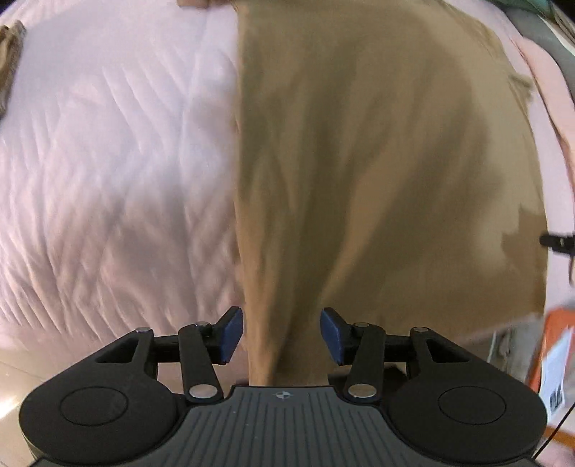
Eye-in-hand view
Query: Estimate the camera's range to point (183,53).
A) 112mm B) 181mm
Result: B
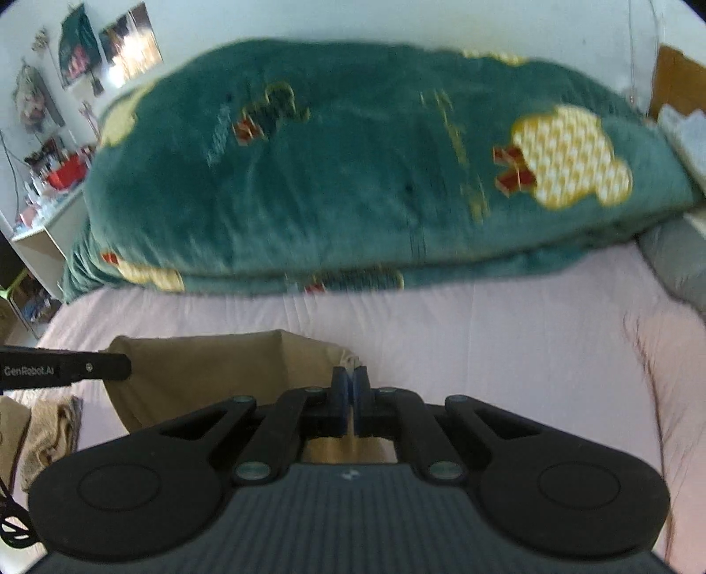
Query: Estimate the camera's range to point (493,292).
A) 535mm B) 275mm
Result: A
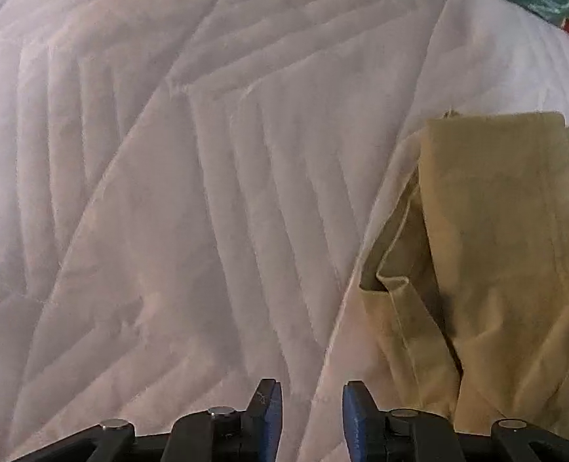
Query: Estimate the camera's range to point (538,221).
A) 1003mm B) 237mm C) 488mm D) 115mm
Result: B
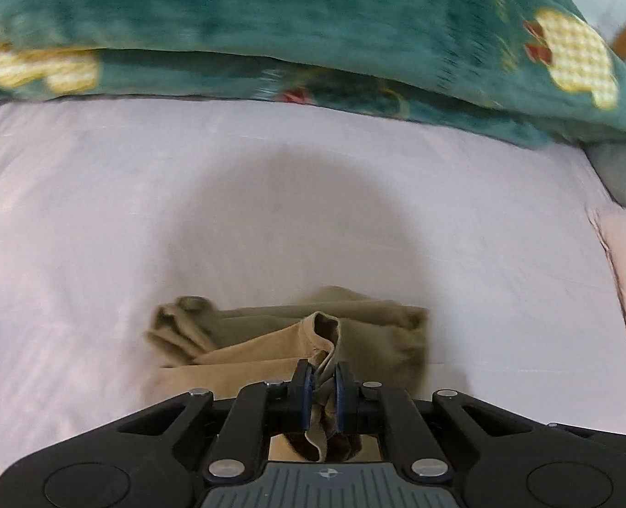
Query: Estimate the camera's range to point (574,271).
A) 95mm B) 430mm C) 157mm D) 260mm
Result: B
